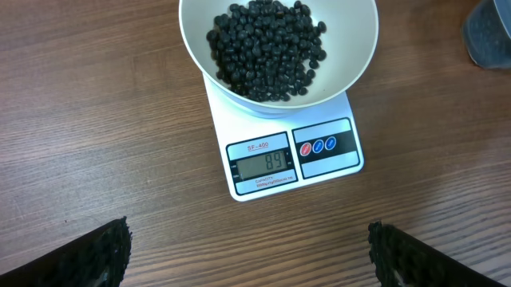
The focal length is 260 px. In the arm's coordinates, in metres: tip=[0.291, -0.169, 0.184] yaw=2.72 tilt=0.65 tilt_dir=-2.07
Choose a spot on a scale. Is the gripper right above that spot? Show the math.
Scale: pixel (288, 152)
Where the gripper would land: (245, 208)
Error right in the picture ≈ 0.045 m
Error up in the picture ≈ 0.060 m
Picture right, in the arm's axes = (cos(yaw), sin(yaw)) = (cos(2.72), sin(2.72)) = (-0.912, 0.409)
Picture up, in the arm's axes = (-sin(yaw), cos(yaw)) = (-0.409, -0.912)
Move = error right × picture right + error up × picture up = 0.045 × (-0.912, 0.409) + 0.060 × (-0.409, -0.912) = (-0.066, -0.036) m
Target = tip + move = (0.291, -0.169) + (-0.066, -0.036) = (0.225, -0.205) m
Length of the move = √((-0.066)² + (-0.036)²) = 0.075 m
Lined up (within 0.02 m)? 0.075 ≥ 0.02, so no
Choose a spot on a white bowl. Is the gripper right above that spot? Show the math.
White bowl: pixel (348, 16)
Where the gripper would land: (245, 208)
Error right in the picture ≈ 0.097 m
Error up in the picture ≈ 0.187 m
Picture right, in the arm's axes = (cos(yaw), sin(yaw)) = (cos(2.72), sin(2.72)) = (-0.912, 0.409)
Picture up, in the arm's axes = (-sin(yaw), cos(yaw)) = (-0.409, -0.912)
Move = error right × picture right + error up × picture up = 0.097 × (-0.912, 0.409) + 0.187 × (-0.409, -0.912) = (-0.165, -0.131) m
Target = tip + move = (0.291, -0.169) + (-0.165, -0.131) = (0.126, -0.300) m
Length of the move = √((-0.165)² + (-0.131)²) = 0.211 m
Lined up (within 0.02 m)? 0.211 ≥ 0.02, so no
